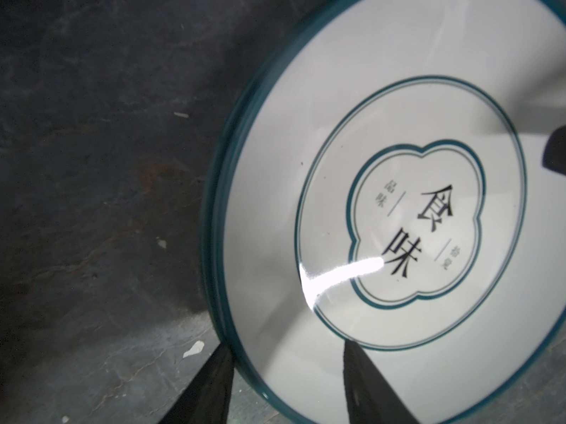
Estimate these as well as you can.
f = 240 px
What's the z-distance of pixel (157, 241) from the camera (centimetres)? 10.8 cm
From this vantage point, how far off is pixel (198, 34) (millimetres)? 97 mm
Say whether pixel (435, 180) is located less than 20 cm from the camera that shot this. yep
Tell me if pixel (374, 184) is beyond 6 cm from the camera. yep
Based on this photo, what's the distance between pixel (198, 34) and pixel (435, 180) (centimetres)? 12.1 cm
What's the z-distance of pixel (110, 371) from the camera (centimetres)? 11.4 cm
